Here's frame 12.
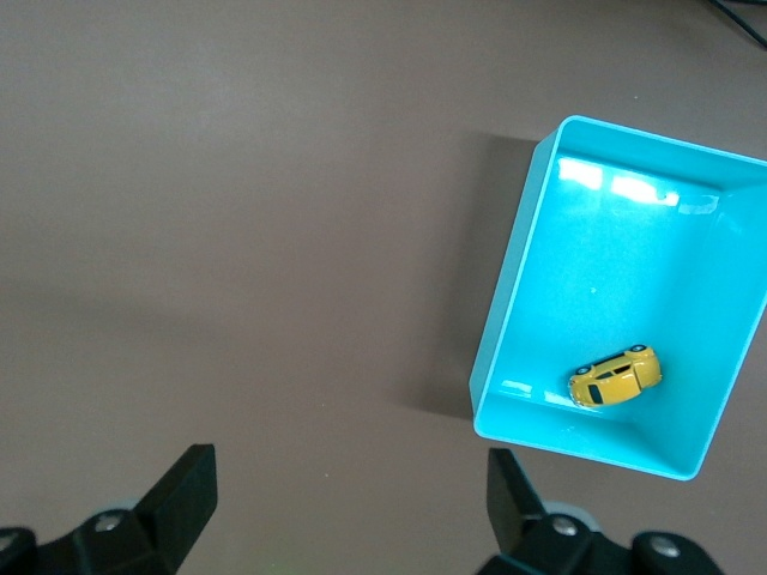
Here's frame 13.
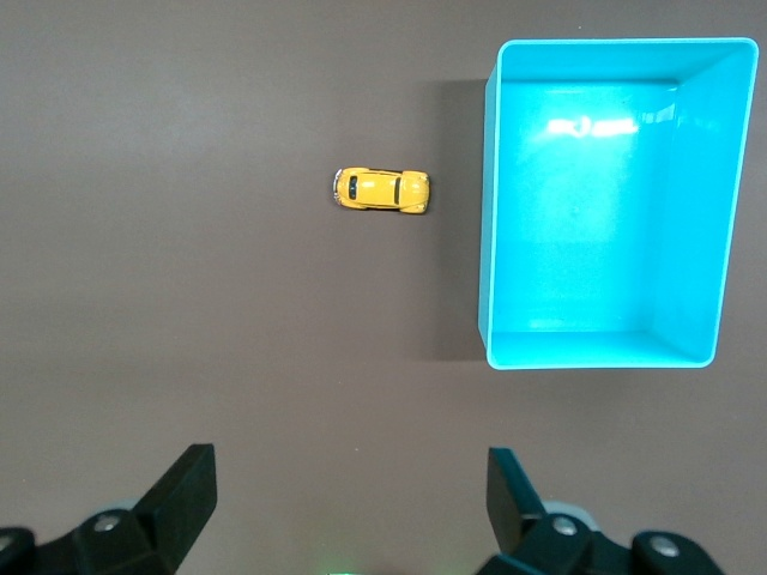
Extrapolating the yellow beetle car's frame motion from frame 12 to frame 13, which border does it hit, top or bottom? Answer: Top
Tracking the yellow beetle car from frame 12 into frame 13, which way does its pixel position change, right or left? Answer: Left
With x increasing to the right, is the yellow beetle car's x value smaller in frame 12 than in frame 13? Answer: No
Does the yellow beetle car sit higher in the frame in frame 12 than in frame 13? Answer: No
